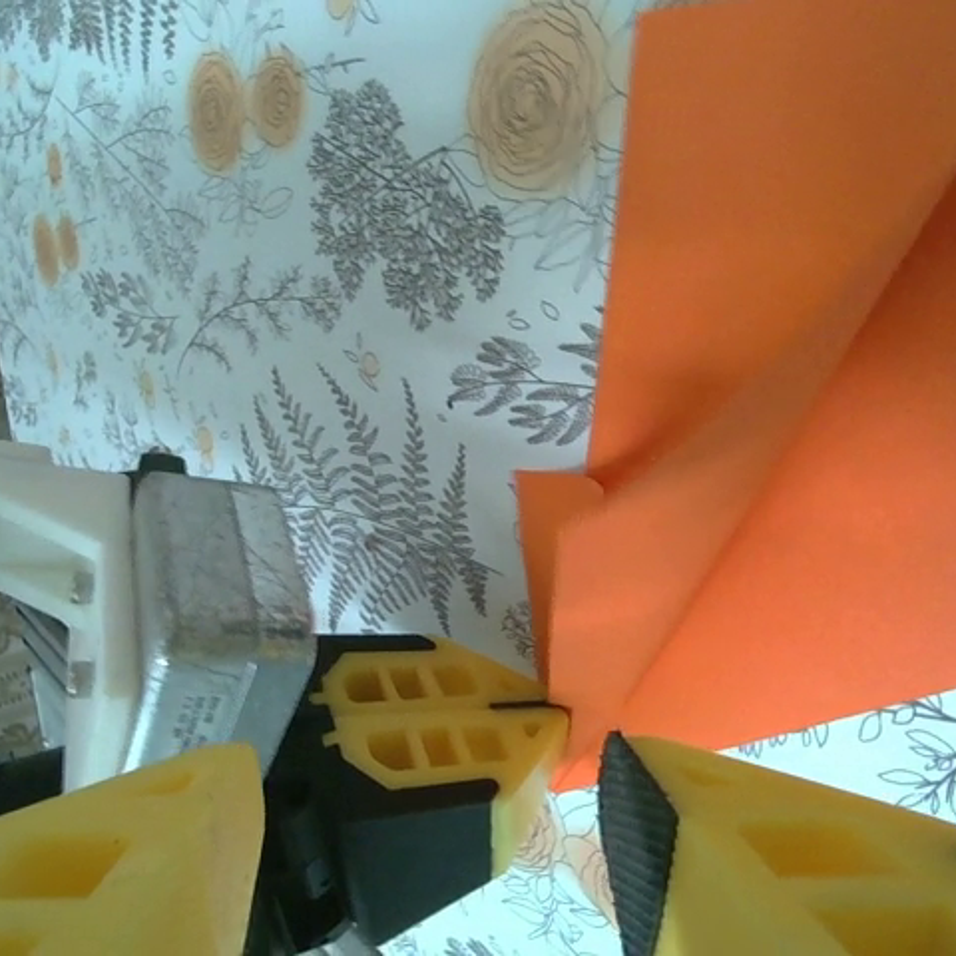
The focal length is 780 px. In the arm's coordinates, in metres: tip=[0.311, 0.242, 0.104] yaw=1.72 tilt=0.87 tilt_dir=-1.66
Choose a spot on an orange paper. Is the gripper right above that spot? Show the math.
Orange paper: pixel (803, 536)
Spot straight below the gripper: (786, 573)
Gap right in the picture ≈ 0.003 m
Gap up in the picture ≈ 0.008 m
Picture right, in the arm's axes = (cos(yaw), sin(yaw)) = (cos(1.72), sin(1.72)) = (-0.149, 0.989)
Picture up, in the arm's axes = (-sin(yaw), cos(yaw)) = (-0.989, -0.149)
Move = gap right × picture right + gap up × picture up = 0.003 × (-0.149, 0.989) + 0.008 × (-0.989, -0.149) = (-0.008, 0.002) m
Target = tip + move = (0.311, 0.242) + (-0.008, 0.002) = (0.303, 0.244) m
Length of the move = √((-0.008)² + 0.002²) = 0.008 m
Lined up (within 0.02 m)? 0.008 < 0.02, so yes
